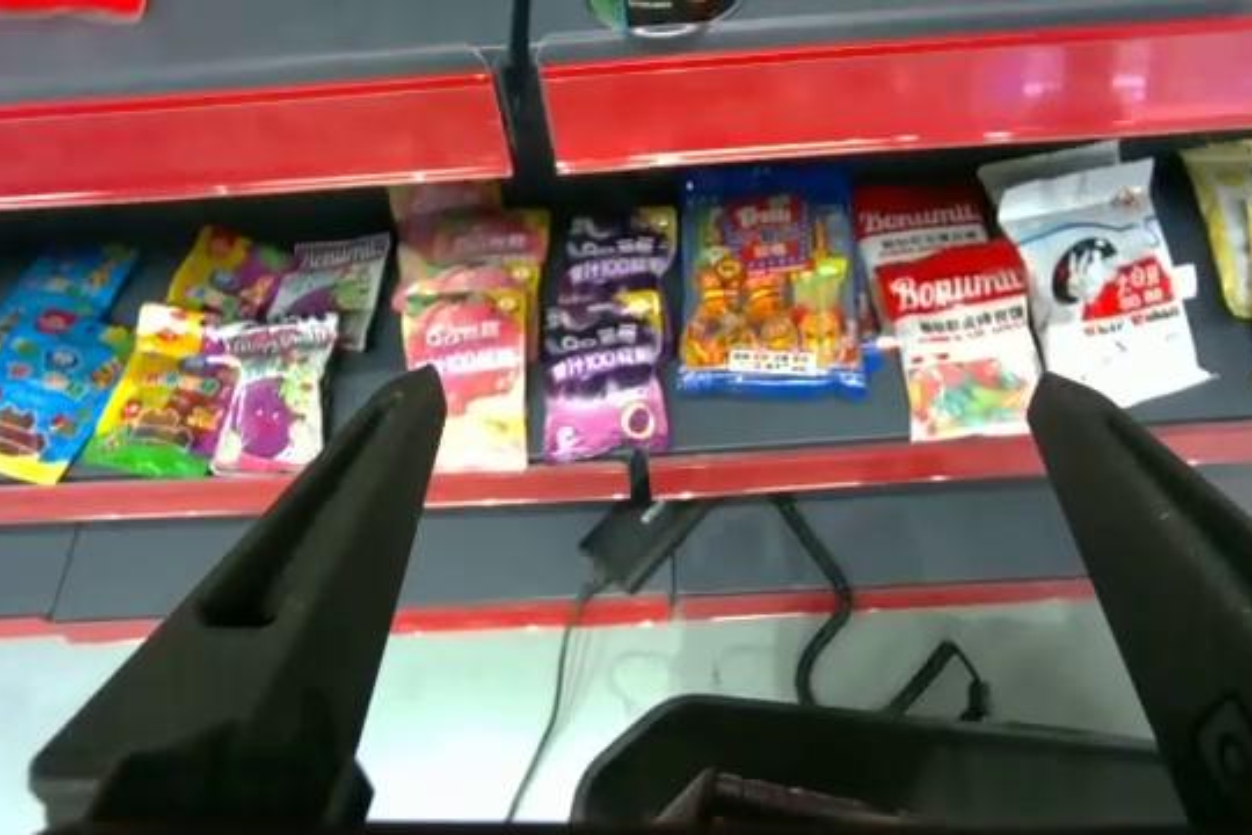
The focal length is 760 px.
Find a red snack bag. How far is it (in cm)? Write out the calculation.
Location: (956, 291)
Endpoints: (947, 248), (974, 431)
Apparent span = √((974 − 947)² + (431 − 248)²) = 185 px
Real span ≈ 16.6 cm
Distance from the camera = focal length × real span ÷ apparent span = 760 × 16.6 ÷ 185 = 68.2 cm
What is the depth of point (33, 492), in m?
0.691
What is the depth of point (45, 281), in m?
0.747
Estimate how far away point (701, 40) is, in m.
0.280
